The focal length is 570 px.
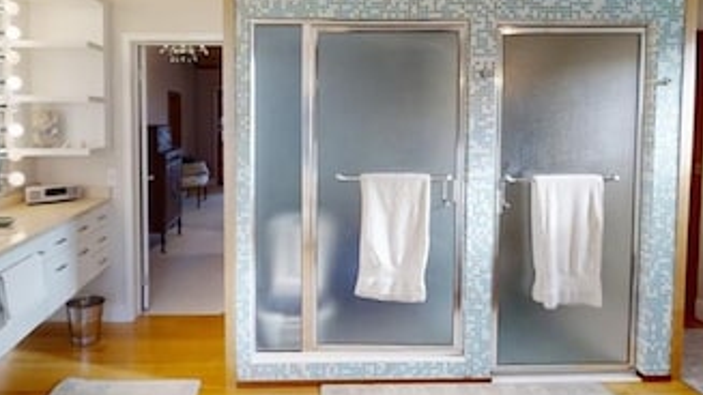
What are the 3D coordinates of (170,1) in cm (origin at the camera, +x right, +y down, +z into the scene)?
(-123, -133, 364)

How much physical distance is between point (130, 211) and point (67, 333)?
0.87 m

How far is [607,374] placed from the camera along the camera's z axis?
3416 millimetres

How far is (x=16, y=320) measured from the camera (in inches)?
100

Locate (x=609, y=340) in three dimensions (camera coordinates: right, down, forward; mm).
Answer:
(1396, 766, 3425)

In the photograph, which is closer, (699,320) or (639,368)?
(639,368)

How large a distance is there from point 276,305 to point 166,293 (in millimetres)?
1700

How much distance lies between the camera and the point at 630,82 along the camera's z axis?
3175 millimetres

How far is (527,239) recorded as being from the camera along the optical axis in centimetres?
327

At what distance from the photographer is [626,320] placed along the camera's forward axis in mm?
3413

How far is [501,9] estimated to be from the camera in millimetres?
3004

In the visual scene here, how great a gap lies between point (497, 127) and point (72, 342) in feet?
9.37

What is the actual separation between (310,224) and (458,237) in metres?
0.81

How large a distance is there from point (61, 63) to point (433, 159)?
2.48 metres

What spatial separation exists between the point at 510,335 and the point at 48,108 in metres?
3.13

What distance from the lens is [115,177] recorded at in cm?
378

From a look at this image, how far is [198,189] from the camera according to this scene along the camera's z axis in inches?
346

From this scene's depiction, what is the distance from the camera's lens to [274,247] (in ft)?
10.3

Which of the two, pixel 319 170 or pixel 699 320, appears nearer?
pixel 319 170

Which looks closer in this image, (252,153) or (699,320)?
(252,153)

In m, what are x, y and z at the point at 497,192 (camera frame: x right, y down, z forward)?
(0.76, -0.04, 3.18)
